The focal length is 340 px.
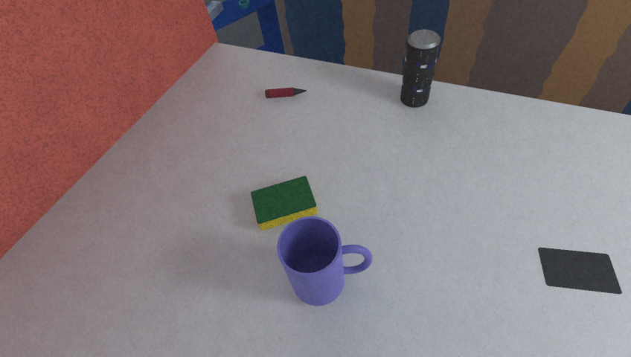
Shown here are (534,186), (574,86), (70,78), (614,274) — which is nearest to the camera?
(614,274)

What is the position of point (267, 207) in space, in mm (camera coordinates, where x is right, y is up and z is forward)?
(-73, -44, 524)

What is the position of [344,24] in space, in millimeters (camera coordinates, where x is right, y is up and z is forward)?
(92, 486, 1081)

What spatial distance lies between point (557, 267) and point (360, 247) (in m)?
0.275

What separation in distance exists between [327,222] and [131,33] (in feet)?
1.799

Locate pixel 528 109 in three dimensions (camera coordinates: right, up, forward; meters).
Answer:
(0.389, 0.126, 0.626)

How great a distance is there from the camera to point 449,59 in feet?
3.373

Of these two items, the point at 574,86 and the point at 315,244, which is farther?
the point at 574,86

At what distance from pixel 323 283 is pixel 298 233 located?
0.231 feet

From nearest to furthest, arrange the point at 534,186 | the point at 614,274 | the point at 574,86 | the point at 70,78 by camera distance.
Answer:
the point at 614,274 < the point at 534,186 < the point at 70,78 < the point at 574,86

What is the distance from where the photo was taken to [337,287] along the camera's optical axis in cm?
43.5

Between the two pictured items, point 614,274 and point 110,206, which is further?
point 110,206

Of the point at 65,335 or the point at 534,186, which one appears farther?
the point at 534,186

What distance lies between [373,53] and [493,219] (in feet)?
2.548

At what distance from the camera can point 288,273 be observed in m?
0.390

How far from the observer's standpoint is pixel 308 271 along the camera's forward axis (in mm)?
482

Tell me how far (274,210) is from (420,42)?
1.174 feet

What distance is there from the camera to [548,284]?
0.442 m

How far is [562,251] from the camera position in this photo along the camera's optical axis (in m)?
0.466

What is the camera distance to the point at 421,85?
61.2cm

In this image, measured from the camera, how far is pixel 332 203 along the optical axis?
0.549m

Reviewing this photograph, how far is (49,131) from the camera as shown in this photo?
566 mm

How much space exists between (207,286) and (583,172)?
1.961ft
